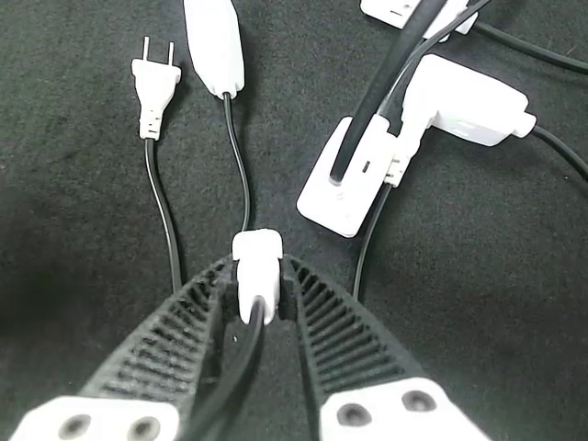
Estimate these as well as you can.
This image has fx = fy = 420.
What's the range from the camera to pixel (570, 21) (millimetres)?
In camera coordinates, pixel (570, 21) has a depth of 214 millimetres.
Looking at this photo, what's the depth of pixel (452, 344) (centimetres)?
The distance between the lens and pixel (452, 344) is 18.0 centimetres.
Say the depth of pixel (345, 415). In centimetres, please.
Measured from the camera, pixel (345, 415) is 7.7 centimetres away.
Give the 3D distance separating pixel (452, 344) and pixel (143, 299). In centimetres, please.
A string stretched from pixel (452, 344) to pixel (143, 299) would measure 14.1 centimetres.
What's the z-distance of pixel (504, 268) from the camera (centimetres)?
Pixel (504, 268) sits 18.6 centimetres from the camera.
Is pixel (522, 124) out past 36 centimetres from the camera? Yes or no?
No
